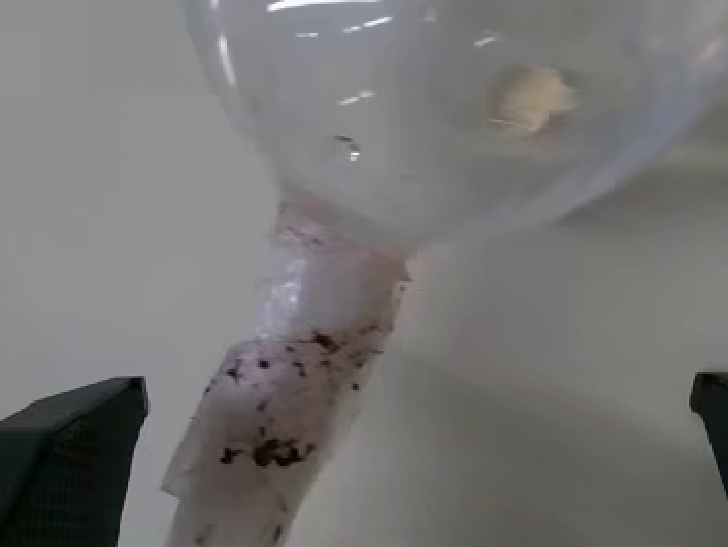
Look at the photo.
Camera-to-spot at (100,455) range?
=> 8.6 cm
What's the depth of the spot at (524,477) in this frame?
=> 11.5 cm
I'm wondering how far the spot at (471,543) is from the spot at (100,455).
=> 5.9 cm
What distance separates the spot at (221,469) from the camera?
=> 9.8 cm
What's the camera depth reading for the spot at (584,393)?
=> 11.1 cm
